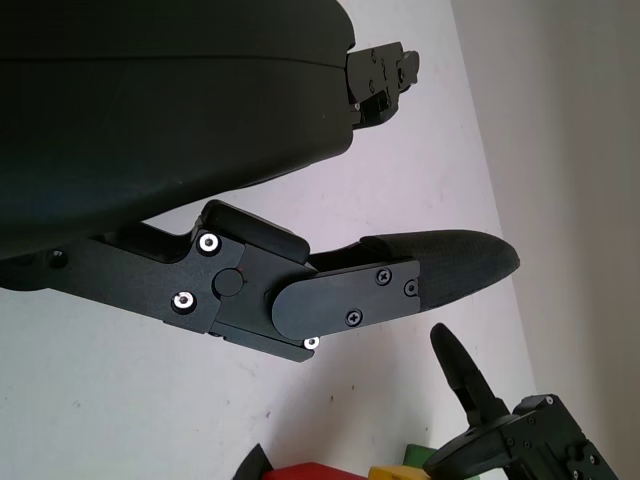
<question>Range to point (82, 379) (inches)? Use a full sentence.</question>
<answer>The estimated depth of point (82, 379) from the camera is 5.2 in.</answer>
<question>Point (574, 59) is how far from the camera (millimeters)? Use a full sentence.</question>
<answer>From where the picture was taken, point (574, 59) is about 384 mm away.</answer>
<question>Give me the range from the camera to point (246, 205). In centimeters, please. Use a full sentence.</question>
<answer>Point (246, 205) lies at roughly 18.5 cm from the camera.</answer>
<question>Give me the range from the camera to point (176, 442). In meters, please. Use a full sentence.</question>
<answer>Measured from the camera, point (176, 442) is 0.153 m away.</answer>
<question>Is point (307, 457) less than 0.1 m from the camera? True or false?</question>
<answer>False</answer>
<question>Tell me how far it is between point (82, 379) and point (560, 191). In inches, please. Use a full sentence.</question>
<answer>Point (82, 379) and point (560, 191) are 19.0 in apart.</answer>
